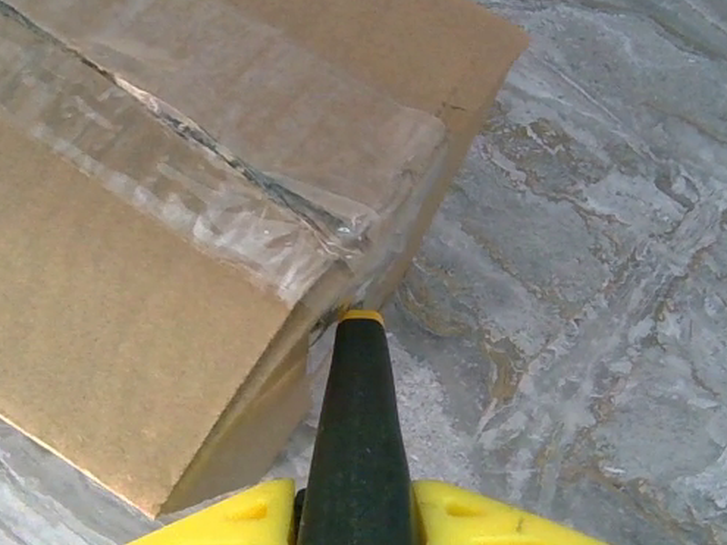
The z-distance from the camera to the box seen at 69,235 is 4.1 inches.
Measured from the camera, the closer of the black-and-yellow cutter seen at 356,413 and the spot at 707,376 is the black-and-yellow cutter seen at 356,413.
The distance between the lens and the spot at 542,392 is 10.8 inches.
